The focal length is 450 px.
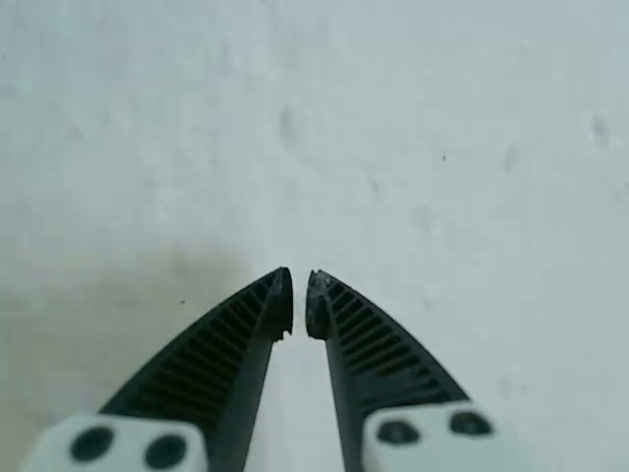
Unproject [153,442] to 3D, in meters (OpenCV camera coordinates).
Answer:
(-0.024, 0.034, 0.071)

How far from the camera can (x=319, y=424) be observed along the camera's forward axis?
0.148m

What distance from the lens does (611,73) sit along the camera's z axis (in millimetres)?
221

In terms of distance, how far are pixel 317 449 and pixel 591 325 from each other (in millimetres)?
131

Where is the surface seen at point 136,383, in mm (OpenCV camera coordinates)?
(-33, 30, 87)

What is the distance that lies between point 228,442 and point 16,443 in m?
0.079

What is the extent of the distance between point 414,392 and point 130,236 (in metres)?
0.097

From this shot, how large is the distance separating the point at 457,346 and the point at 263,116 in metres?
0.112

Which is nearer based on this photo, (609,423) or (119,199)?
(119,199)

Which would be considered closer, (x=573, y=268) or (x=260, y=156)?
(x=260, y=156)

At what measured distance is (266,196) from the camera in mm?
155

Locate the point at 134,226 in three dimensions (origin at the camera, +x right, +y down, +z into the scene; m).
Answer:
(-0.054, -0.001, 0.139)

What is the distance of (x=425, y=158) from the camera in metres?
0.178

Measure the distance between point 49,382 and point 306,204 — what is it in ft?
0.310

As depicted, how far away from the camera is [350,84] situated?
0.563ft

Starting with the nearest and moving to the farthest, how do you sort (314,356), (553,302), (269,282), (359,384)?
(359,384) < (269,282) < (314,356) < (553,302)

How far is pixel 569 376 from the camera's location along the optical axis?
0.611ft

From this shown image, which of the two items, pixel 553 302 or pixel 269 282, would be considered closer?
pixel 269 282

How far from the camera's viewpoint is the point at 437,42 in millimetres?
188

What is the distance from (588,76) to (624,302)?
108 millimetres

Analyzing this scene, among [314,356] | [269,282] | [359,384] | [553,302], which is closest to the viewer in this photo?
[359,384]

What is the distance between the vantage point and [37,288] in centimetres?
12.8

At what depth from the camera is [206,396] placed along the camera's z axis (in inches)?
3.37
